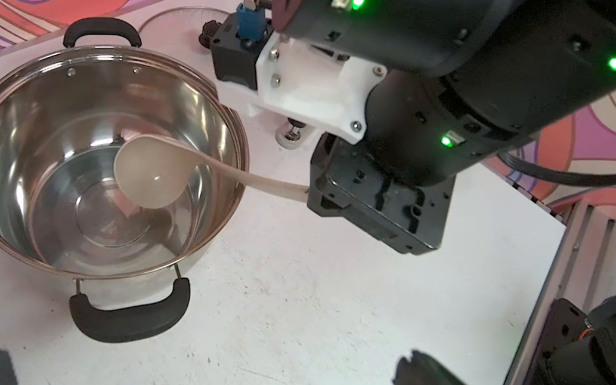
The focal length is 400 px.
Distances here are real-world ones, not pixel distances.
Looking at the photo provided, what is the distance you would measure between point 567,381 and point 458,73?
414mm

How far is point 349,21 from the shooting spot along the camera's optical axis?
12.5 centimetres

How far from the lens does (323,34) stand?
129 mm

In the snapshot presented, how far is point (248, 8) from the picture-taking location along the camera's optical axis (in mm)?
201

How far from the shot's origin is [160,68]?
419 mm

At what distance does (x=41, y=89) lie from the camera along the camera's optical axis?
34.8cm

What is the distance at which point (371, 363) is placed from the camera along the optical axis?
0.452 m

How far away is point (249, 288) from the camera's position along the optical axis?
0.441m

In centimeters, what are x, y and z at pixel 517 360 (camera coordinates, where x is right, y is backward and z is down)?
(21.4, -52.2, 16.5)

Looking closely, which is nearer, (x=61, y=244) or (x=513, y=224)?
(x=61, y=244)

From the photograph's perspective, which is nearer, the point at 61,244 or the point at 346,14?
the point at 346,14

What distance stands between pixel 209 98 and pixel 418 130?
11.36 inches

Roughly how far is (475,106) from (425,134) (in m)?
0.027

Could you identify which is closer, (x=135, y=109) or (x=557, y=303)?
(x=135, y=109)

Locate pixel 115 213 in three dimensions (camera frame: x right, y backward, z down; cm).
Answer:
(-21.8, -42.2, 2.4)

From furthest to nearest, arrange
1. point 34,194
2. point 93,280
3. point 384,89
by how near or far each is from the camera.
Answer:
point 34,194 → point 93,280 → point 384,89

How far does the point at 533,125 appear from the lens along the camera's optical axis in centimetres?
17.9

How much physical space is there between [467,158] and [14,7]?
624mm

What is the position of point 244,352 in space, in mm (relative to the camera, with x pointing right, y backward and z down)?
(-66, -404, 145)

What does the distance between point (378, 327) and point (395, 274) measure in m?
0.070

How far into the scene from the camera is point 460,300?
0.538 m

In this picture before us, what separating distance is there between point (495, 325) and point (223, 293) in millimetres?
314

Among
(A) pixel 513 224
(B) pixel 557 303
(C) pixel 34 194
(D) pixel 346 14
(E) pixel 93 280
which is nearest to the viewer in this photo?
(D) pixel 346 14
